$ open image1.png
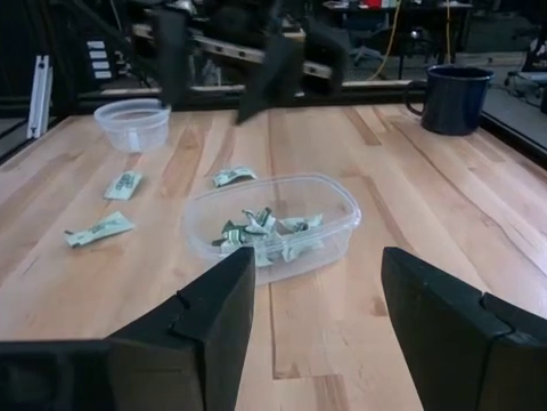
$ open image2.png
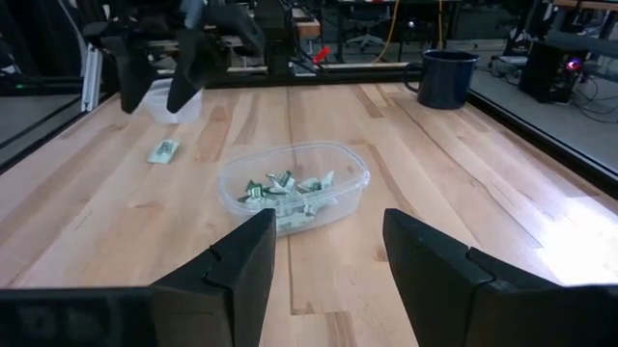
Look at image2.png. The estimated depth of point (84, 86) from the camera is 60.0cm.
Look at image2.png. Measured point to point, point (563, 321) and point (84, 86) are 75.1cm apart.
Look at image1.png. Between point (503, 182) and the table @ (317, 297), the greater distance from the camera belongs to point (503, 182).
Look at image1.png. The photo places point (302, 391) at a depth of 22.6cm.
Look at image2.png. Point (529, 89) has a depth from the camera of 279.2cm.
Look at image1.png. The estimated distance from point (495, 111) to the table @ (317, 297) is 326.1cm.
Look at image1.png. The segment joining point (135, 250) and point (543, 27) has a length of 434.5cm.
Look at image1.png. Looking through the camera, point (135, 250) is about 35.0cm away.
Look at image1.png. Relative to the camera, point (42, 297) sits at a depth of 30.2cm.
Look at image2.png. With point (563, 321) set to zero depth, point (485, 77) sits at 324.3cm.
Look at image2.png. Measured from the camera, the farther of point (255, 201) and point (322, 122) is point (322, 122).
